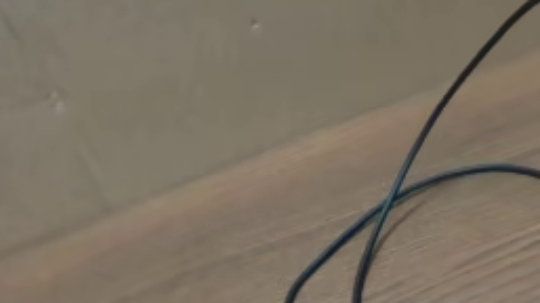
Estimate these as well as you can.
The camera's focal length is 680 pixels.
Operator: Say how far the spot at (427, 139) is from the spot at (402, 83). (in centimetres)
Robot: 10.4
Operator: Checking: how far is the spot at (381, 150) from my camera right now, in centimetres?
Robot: 57.0
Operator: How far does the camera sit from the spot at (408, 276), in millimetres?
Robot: 411
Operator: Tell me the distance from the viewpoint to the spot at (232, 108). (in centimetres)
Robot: 64.0
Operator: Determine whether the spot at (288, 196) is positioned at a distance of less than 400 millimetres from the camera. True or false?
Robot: false
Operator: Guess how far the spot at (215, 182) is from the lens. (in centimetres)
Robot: 64.4
